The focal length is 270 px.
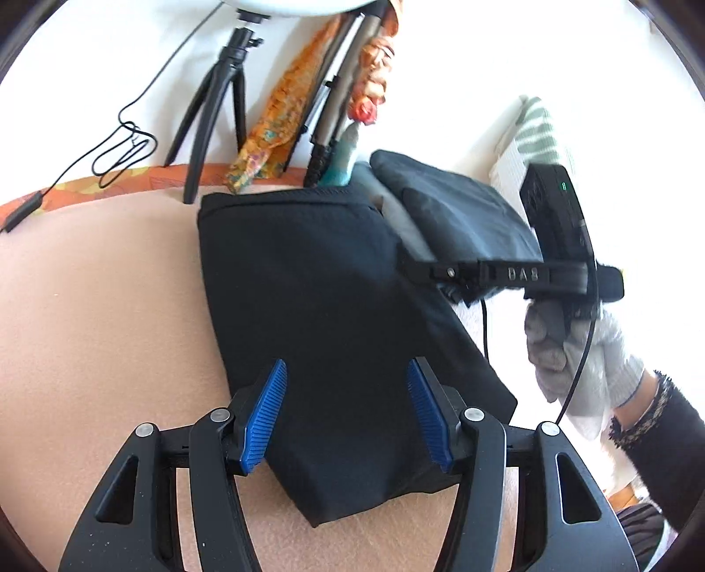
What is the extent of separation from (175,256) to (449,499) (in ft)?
0.946

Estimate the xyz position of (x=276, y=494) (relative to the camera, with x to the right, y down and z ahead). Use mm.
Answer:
(-38, 112, 113)

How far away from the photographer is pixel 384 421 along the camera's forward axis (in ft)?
0.486

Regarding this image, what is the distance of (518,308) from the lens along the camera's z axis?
37.6 cm

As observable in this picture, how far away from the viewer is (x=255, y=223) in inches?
7.76

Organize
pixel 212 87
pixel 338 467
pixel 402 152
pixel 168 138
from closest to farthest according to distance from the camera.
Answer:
pixel 338 467 < pixel 212 87 < pixel 168 138 < pixel 402 152

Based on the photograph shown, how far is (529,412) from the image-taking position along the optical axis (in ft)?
0.742

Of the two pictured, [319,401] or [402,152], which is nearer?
[319,401]

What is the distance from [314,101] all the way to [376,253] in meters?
0.238

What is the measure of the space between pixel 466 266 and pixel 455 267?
0.033 feet

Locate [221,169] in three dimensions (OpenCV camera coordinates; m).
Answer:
(-0.170, -0.169, 0.313)

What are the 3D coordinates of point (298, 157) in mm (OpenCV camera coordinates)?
(-71, -203, 367)

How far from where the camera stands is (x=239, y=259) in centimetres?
18.1

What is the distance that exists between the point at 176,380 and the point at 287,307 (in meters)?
0.089

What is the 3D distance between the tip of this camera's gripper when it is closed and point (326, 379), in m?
0.033

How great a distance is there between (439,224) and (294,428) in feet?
0.884

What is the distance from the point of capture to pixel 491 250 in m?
0.300

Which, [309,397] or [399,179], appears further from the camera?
[399,179]

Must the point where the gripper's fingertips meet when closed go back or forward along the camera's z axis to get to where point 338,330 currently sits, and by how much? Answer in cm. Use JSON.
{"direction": "forward", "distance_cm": 4.6}

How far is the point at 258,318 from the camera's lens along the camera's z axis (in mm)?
166

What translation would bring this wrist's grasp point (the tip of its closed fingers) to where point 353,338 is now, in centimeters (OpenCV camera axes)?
(0.6, -0.3, 4.6)

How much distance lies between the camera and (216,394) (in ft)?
0.457

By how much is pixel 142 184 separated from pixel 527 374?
53.0 cm

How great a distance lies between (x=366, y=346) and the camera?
17.6 cm

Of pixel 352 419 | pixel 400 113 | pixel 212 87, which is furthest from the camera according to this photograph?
pixel 400 113

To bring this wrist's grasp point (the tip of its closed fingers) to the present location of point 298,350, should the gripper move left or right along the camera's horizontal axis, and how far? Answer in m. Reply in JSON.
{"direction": "left", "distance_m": 0.029}
